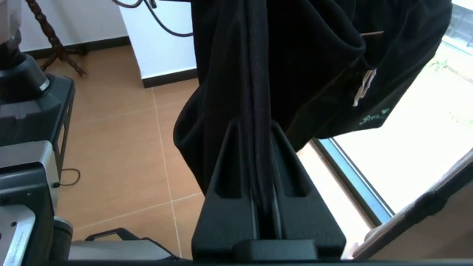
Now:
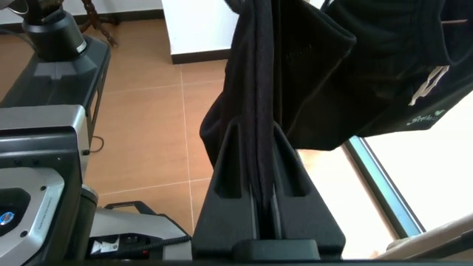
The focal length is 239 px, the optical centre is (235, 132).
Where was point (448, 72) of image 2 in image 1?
[377, 75]
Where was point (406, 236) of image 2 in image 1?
[381, 223]
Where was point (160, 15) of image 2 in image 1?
[126, 41]
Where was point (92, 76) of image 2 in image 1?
[57, 111]
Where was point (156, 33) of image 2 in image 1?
[124, 60]
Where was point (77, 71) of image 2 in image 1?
[42, 108]
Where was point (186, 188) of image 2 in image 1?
[169, 209]
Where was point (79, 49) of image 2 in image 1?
[42, 88]
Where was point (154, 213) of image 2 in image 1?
[137, 238]
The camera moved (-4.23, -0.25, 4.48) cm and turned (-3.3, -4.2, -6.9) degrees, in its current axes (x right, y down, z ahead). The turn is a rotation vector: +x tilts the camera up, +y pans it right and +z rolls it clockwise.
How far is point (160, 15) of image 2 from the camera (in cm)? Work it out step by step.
In image 1: (126, 41)
Lens distortion: small
With the camera's turn undone = (126, 41) rotated by (3.3, 4.2, 6.9) degrees = (156, 16)
Shift in x = 156 - 160 = -4 px, too small to triangulate
Estimated depth ≈ 237.8 cm
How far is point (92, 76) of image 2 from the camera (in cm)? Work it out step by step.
In image 1: (57, 111)
Lens distortion: small
With the camera's turn undone = (57, 111) rotated by (3.3, 4.2, 6.9) degrees = (86, 79)
Shift in x = 86 - 92 = -6 px, too small to triangulate
Estimated depth ≈ 46.5 cm
